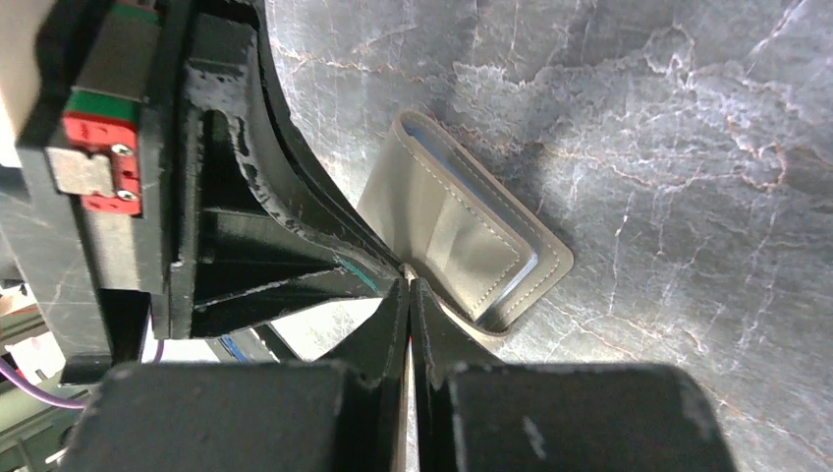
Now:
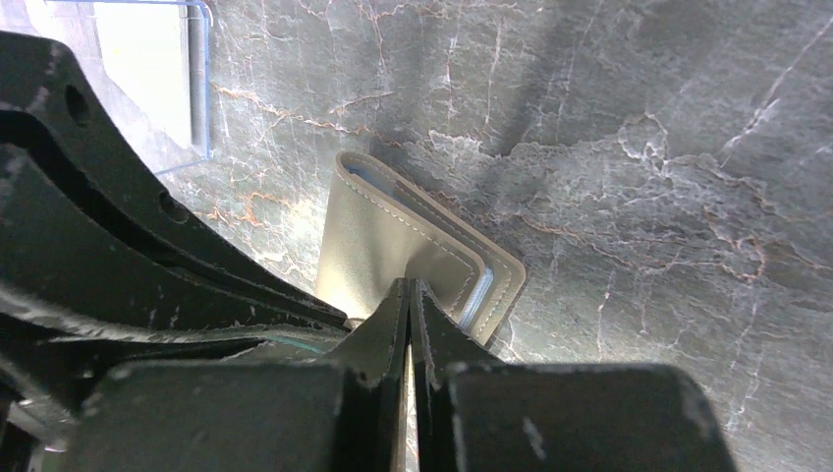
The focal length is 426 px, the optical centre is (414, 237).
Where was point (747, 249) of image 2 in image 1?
[768, 157]
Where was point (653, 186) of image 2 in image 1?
[677, 100]
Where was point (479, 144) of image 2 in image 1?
[503, 71]
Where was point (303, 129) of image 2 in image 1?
[324, 72]
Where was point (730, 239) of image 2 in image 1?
[752, 148]
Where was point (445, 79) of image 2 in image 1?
[472, 6]
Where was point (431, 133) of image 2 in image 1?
[455, 64]
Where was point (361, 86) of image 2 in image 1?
[386, 21]
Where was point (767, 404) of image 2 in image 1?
[781, 317]
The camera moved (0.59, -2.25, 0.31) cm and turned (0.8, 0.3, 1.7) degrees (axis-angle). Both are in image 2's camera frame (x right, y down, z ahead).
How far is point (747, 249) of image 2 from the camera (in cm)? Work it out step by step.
In image 1: (768, 157)
Lens distortion: small
Without the rotation = (768, 157) rotated by (-0.8, -0.3, -1.7) degrees = (761, 153)
Disparity in y = 153 − 249 = -96 px
Pixels from centre = 153 − 237 = -84 px
Depth = (focal length × move down − pixels from centre × move ahead) ÷ disparity = (426 × (-2.25) − (-84) × 0.31) ÷ (-96) = (-958.5 − (-26.04)) ÷ (-96) = -932.46 ÷ (-96) = 9.7 cm
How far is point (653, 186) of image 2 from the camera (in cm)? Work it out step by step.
In image 1: (677, 100)
Lens distortion: small
Without the rotation = (677, 100) rotated by (-0.8, -0.3, -1.7) degrees = (669, 99)
Disparity in y = 99 − 186 = -87 px
Pixels from centre = 99 − 237 = -138 px
Depth = (focal length × move down − pixels from centre × move ahead) ÷ disparity = (426 × (-2.25) − (-138) × 0.31) ÷ (-87) = (-958.5 − (-42.78)) ÷ (-87) = -915.72 ÷ (-87) = 10.5 cm
